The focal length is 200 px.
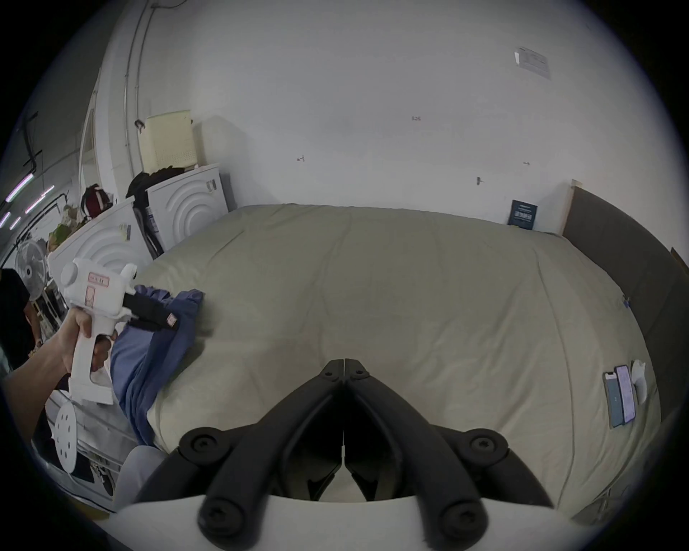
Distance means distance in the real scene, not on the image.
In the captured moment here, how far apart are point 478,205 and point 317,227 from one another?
0.838 metres

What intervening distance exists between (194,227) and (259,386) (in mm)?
1173

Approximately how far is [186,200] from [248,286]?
0.933 m

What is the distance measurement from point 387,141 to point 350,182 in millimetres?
301

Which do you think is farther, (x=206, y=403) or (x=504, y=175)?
(x=504, y=175)

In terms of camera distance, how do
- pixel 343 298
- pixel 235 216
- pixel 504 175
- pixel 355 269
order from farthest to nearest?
pixel 235 216
pixel 504 175
pixel 355 269
pixel 343 298

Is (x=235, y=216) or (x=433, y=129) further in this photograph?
(x=235, y=216)

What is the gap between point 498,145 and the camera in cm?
67.6

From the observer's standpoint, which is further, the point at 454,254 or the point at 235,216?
the point at 235,216

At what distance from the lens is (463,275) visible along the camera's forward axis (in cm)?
47.0

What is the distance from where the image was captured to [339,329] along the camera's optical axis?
36.6 cm

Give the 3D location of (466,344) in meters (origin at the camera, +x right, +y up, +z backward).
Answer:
(0.218, -0.123, -0.312)

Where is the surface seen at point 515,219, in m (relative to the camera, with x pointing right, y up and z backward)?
(0.938, 0.308, -0.832)

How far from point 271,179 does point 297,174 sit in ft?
0.653

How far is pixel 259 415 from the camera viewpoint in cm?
23.4

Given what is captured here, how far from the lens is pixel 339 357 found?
0.317 metres

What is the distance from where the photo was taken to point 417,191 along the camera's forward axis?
961mm

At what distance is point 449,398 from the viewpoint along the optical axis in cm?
24.0

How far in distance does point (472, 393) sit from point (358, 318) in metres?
0.244

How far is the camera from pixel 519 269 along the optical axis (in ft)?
1.522

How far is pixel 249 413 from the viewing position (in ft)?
0.770

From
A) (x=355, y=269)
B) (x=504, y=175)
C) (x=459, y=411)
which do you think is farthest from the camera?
(x=504, y=175)

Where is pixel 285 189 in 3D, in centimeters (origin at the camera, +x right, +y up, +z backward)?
(-37.4, 54.6, -118.5)
